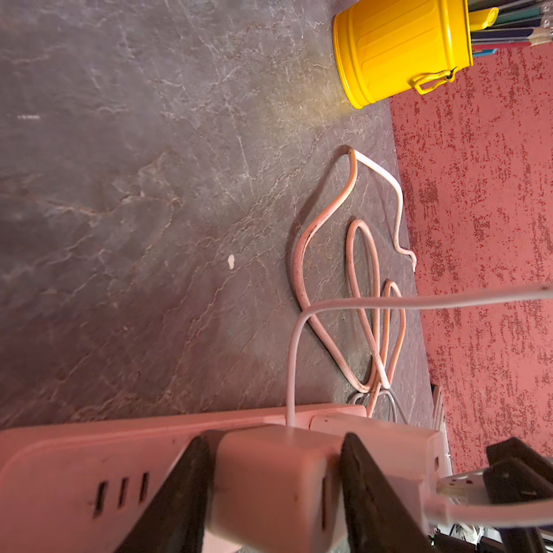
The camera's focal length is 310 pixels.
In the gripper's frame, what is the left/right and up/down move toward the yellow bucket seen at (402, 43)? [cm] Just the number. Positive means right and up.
[12.0, 13.7]

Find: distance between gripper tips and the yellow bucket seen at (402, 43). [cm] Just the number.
34.0

